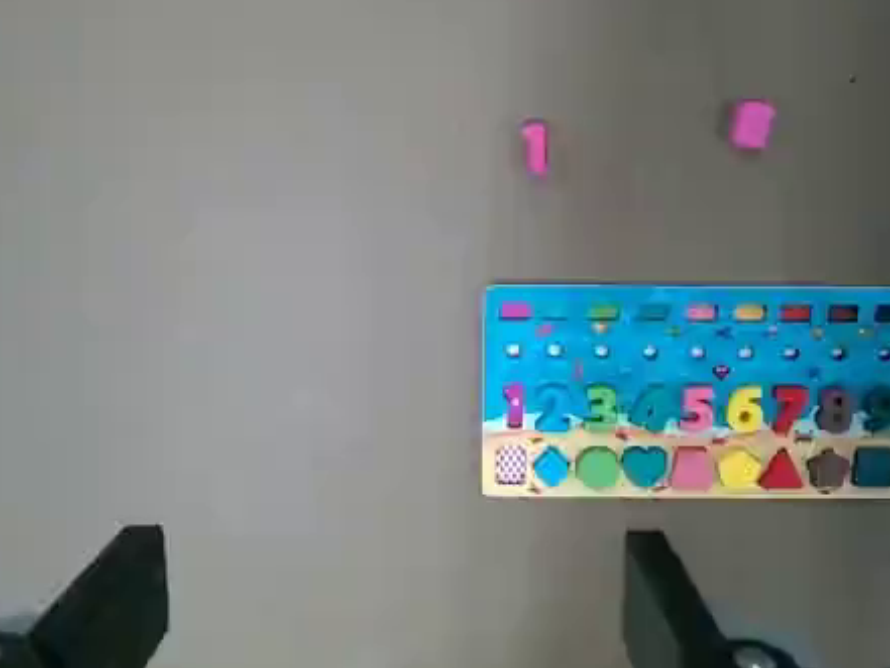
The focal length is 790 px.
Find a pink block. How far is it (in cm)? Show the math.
Pixel: (751, 126)
Opposite edges: (745, 150), (756, 99)
Apparent span = sqrt((756 - 745)^2 + (150 - 99)^2) = 52 px
Physical span: about 3.8 cm
Distance = focal length * physical span / apparent span = 790 * 3.8 / 52 = 57.7 cm
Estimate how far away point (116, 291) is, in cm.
62.9
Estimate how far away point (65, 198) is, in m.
0.616
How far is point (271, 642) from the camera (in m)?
0.684
